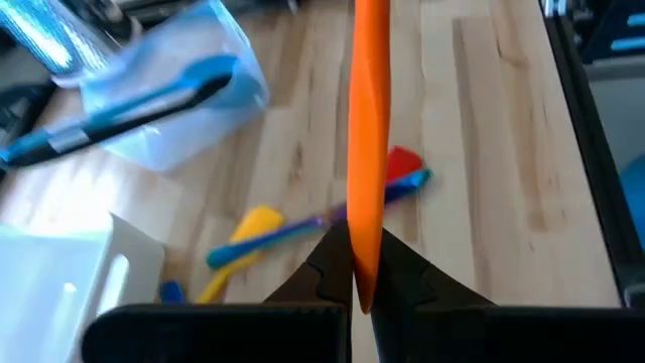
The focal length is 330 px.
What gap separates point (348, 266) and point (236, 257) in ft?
0.86

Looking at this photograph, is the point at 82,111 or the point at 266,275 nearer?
the point at 266,275

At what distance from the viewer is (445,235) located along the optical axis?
281 mm

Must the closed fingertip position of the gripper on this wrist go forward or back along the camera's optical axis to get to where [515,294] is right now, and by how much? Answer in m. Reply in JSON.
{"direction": "forward", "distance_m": 0.138}

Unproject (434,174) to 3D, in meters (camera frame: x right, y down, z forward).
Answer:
(0.104, -0.009, 0.309)

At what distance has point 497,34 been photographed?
0.37m

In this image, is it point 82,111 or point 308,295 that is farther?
point 82,111

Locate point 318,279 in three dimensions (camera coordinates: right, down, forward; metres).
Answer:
(-0.001, 0.019, 0.067)

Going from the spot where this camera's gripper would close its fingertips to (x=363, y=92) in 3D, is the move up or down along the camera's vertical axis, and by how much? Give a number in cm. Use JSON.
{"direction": "up", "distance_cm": 4.1}

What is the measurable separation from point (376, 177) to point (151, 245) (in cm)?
31.6

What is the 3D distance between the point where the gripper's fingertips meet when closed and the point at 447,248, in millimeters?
195

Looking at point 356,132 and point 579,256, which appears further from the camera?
point 579,256

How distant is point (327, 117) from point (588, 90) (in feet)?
0.85

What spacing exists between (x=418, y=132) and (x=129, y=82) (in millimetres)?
413

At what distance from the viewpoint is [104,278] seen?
0.27m

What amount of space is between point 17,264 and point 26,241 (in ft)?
0.10

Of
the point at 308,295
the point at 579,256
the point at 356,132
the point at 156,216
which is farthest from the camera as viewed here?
the point at 156,216

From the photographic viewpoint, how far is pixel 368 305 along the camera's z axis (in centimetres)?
8.5

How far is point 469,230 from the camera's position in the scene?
278 mm

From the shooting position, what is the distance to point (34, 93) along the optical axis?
0.51 m

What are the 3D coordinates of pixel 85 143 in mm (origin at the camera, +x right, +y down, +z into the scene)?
(-232, -40, 312)

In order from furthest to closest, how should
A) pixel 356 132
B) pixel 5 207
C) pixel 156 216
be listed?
pixel 5 207
pixel 156 216
pixel 356 132

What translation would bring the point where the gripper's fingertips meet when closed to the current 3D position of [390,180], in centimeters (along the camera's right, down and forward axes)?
(5.3, -2.3, 20.2)

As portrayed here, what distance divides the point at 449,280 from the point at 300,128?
1.074 feet

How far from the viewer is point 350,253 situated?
81 mm

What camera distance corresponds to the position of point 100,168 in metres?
0.43

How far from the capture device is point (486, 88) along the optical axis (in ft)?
1.11
